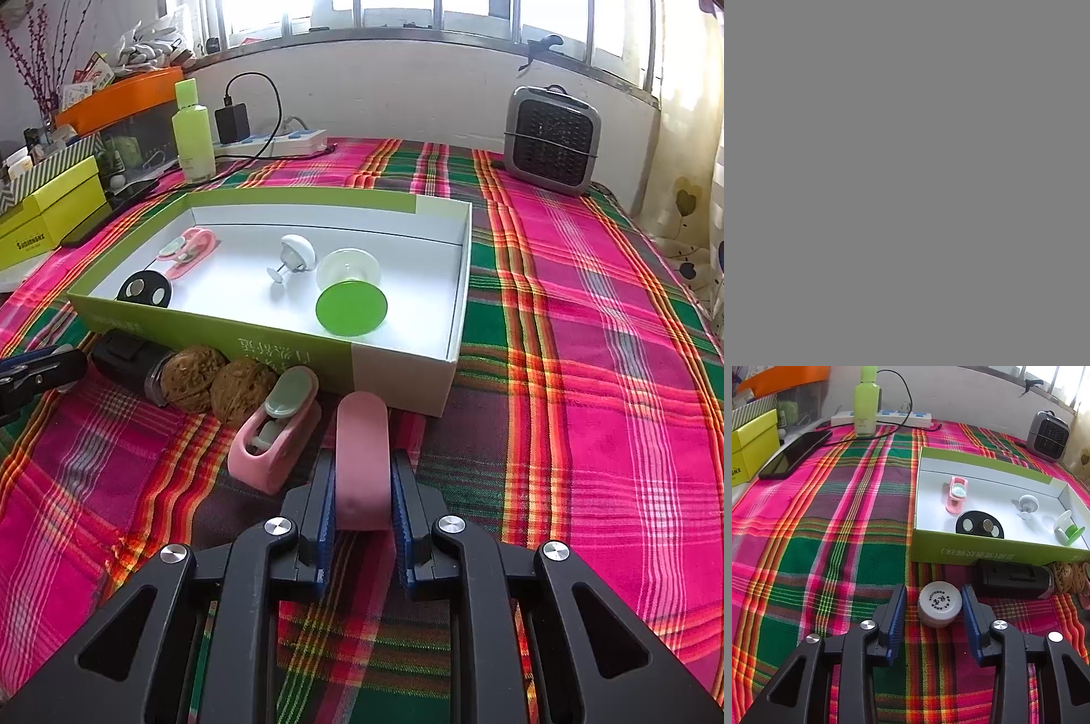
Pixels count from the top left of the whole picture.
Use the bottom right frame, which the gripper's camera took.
For the jar @ (940,603), the width is 2.7 cm.
The depth of the jar @ (940,603) is 11.0 cm.
